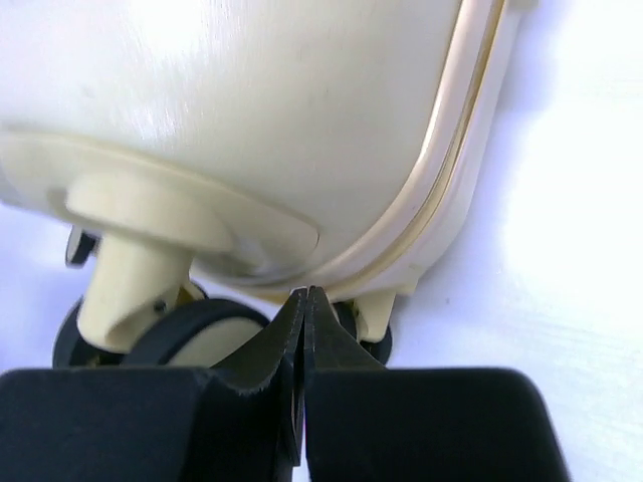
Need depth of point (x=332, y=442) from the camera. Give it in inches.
about 1.2 in
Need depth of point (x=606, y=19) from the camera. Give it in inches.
about 10.2 in
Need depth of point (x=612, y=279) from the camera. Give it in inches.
about 8.8 in
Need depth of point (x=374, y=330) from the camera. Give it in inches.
about 9.3 in
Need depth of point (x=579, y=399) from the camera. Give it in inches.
about 8.6 in
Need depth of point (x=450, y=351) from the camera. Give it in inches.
about 10.1 in
